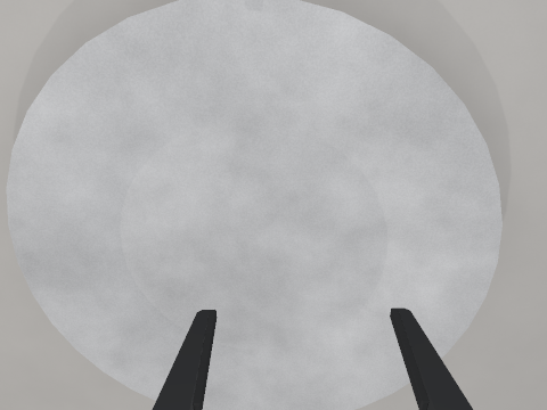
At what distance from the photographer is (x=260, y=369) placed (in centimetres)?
27.0

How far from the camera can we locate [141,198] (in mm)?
226

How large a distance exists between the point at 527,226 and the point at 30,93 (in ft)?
0.850

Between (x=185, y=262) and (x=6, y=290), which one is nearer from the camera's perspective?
(x=185, y=262)

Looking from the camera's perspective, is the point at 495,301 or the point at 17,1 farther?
the point at 495,301

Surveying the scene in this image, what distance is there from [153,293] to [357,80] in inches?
6.49

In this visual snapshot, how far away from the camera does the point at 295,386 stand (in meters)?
0.271

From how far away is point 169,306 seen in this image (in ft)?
0.843

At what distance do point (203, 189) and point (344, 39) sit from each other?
10.0 cm

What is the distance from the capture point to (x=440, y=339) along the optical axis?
0.243 metres

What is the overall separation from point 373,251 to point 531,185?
0.085m

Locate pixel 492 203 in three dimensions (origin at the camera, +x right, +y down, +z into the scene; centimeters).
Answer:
(10.5, -0.1, 20.3)

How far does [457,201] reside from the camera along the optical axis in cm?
20.6

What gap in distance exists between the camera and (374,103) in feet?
0.621

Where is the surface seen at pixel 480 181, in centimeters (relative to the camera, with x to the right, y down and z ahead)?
(9.7, -1.1, 19.9)

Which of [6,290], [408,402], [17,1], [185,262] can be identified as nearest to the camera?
[17,1]

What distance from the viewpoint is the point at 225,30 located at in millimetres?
178
